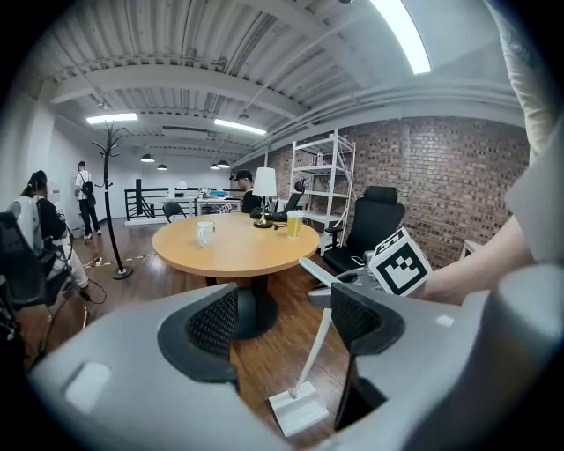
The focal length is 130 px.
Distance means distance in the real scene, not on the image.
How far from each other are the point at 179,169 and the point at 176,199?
139.78 inches

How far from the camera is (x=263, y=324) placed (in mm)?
791

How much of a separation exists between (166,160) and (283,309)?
661.0 cm

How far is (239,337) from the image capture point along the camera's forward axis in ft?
2.336

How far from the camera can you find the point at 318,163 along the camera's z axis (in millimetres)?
2103

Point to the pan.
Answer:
(300,410)

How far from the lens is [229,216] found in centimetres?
110.7

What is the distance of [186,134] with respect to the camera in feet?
9.683

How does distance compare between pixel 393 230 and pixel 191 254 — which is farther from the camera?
pixel 393 230

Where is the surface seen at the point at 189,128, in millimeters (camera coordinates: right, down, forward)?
(-2657, -2659, 2821)

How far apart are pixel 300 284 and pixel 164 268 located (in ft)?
5.472

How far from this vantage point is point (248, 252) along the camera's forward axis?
1.610 ft

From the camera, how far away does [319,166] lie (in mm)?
1952

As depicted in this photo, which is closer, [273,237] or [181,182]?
[273,237]

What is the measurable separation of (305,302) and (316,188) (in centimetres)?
230.2

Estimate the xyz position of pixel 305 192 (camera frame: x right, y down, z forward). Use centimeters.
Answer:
(36.7, -51.6, 225.6)

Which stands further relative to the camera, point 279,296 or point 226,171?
point 226,171

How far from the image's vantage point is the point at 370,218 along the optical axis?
119.9 cm
